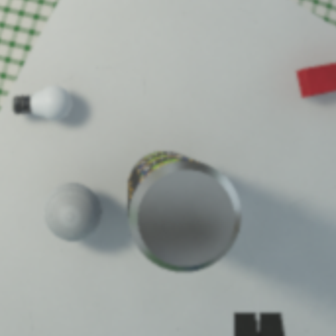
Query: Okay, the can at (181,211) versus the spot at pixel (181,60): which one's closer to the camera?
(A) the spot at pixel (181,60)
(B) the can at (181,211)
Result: (B) the can at (181,211)
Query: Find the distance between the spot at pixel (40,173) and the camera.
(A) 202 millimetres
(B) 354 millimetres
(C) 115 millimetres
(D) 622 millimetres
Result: (B) 354 millimetres
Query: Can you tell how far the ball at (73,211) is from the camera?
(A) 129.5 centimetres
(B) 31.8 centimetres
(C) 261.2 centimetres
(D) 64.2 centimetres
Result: (B) 31.8 centimetres
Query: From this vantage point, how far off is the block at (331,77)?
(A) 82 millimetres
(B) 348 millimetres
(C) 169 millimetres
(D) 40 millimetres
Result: (B) 348 millimetres
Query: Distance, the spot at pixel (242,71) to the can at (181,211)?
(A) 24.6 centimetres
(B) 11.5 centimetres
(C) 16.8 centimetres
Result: (C) 16.8 centimetres
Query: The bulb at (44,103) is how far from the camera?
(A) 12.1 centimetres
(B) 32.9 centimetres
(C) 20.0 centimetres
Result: (B) 32.9 centimetres
